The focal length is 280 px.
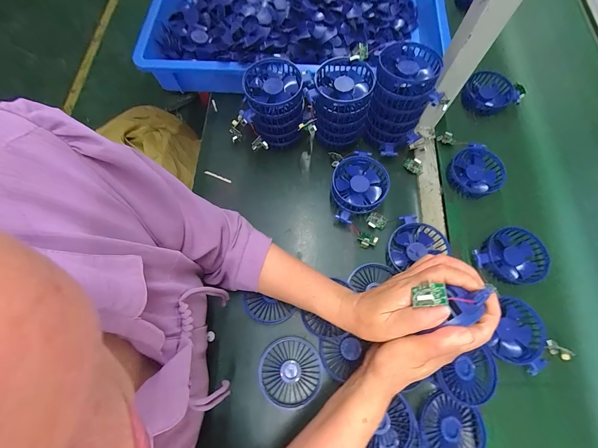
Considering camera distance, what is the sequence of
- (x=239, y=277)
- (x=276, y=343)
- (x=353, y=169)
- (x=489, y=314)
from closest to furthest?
(x=489, y=314) → (x=239, y=277) → (x=276, y=343) → (x=353, y=169)

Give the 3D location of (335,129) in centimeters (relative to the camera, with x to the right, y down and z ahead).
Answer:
(5.9, -15.4, 45.4)

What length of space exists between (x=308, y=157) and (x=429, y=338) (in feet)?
1.196

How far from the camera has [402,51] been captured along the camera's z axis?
1.397ft

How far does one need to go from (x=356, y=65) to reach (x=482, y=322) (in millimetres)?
390

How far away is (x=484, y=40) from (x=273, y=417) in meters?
0.576

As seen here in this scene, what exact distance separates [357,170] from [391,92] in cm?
12.3

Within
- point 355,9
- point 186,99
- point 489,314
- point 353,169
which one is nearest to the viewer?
point 489,314

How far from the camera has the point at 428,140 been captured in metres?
0.514

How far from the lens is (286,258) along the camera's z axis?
1.233ft

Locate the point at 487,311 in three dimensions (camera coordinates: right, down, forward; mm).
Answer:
(185, 86, 274)

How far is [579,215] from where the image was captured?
1.634 ft

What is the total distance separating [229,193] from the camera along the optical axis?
50.6 centimetres

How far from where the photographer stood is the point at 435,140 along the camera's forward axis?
0.523 metres

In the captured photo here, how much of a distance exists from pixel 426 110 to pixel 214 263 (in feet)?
1.485

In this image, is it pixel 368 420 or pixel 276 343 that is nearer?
pixel 368 420

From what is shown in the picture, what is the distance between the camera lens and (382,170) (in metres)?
0.452

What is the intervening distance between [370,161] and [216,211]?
262 millimetres

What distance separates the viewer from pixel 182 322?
0.900 ft

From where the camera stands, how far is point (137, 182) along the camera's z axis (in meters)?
0.233

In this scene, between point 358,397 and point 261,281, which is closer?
point 358,397

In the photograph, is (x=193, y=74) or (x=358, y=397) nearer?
(x=358, y=397)

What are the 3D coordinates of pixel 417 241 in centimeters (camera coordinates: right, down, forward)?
(18.7, 2.7, 44.1)
